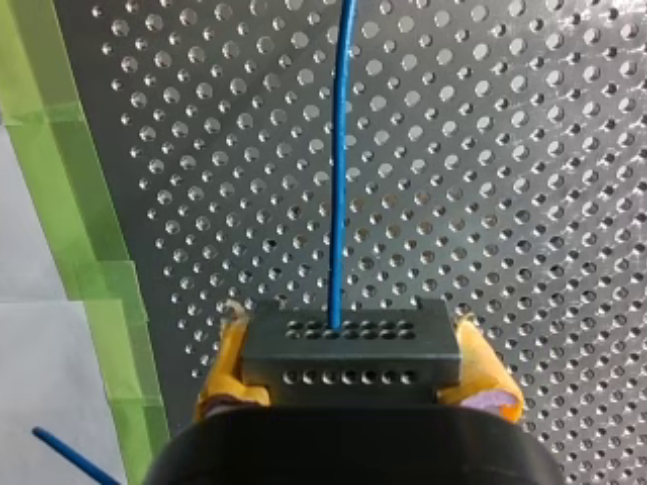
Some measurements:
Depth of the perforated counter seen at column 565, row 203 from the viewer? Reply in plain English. Maybe 371mm.
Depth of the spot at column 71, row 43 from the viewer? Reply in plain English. Maybe 358mm.
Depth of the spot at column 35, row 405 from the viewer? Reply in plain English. Maybe 462mm.
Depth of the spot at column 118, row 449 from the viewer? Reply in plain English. Maybe 467mm.
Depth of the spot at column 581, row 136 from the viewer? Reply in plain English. Maybe 355mm.
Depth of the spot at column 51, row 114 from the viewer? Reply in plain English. Maybe 374mm.
